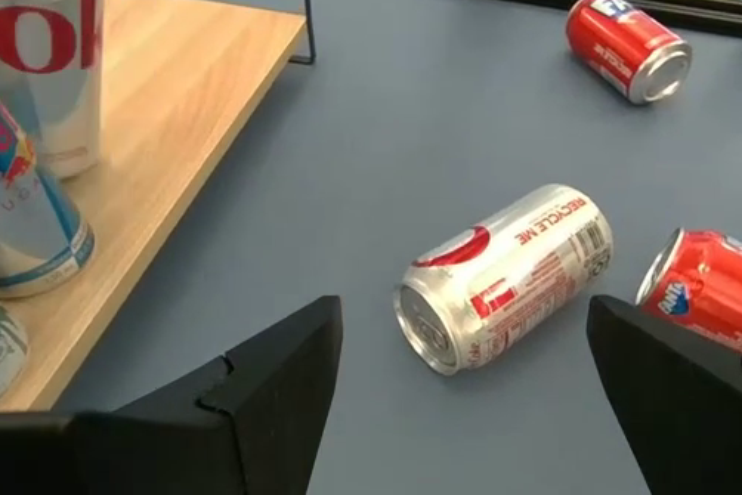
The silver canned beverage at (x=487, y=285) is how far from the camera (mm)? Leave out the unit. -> 229
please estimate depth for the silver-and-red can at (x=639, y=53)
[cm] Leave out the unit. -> 42.1
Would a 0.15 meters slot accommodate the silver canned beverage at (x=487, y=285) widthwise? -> yes
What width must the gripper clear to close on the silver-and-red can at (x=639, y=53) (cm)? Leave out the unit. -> 6.6
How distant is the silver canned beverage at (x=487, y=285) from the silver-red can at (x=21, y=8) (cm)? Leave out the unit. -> 22.8
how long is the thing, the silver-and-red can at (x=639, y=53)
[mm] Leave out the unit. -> 129
